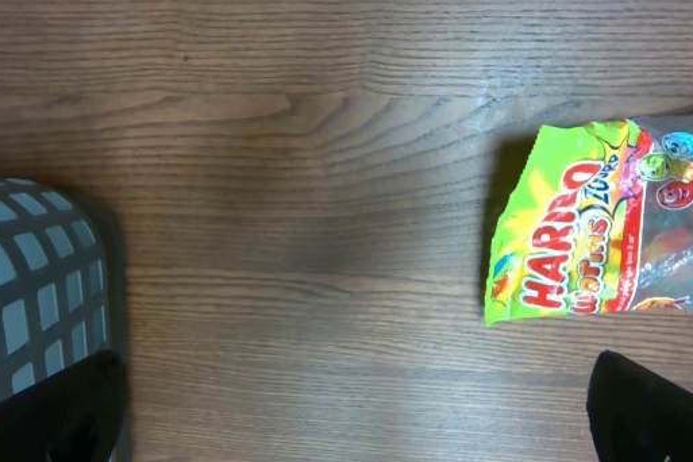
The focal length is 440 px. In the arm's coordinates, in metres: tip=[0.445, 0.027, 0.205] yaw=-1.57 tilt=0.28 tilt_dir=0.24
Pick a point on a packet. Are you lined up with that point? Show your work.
Packet: pixel (622, 223)
Going straight down, the gripper lands at: (371, 214)
Offset right in the picture ≈ 0.154 m
Offset up in the picture ≈ 0.002 m
Picture right, in the arm's axes = (cos(yaw), sin(yaw)) = (cos(-1.57), sin(-1.57)) = (0.001, -1.000)
Picture up, in the arm's axes = (-sin(yaw), cos(yaw)) = (1.000, 0.001)
Move = offset right × picture right + offset up × picture up = 0.154 × (0.001, -1.000) + 0.002 × (1.000, 0.001) = (0.002, -0.154) m
Goal = tip + move = (0.445, 0.027) + (0.002, -0.154) = (0.447, -0.127) m
Length of the move = √(0.002² + (-0.154)²) = 0.154 m
Lined up (within 0.02 m)? 0.154 ≥ 0.02, so no
